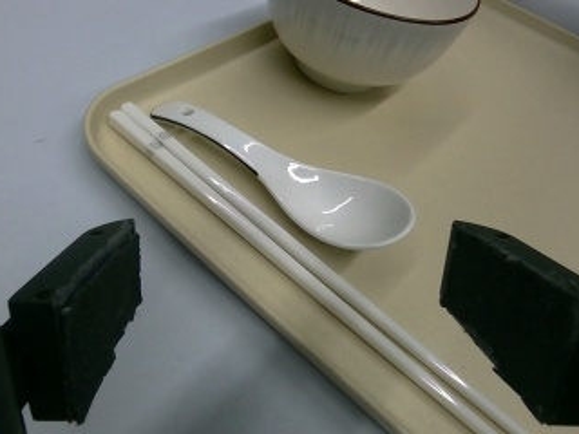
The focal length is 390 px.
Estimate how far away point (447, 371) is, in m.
0.149
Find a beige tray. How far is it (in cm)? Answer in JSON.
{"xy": [503, 138], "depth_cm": 24.7}
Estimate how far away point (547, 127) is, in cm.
26.2
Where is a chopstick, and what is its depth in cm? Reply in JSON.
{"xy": [132, 123], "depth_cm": 19.4}
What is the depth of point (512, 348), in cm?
7.8
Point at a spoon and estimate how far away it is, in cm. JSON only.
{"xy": [348, 210], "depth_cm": 17.8}
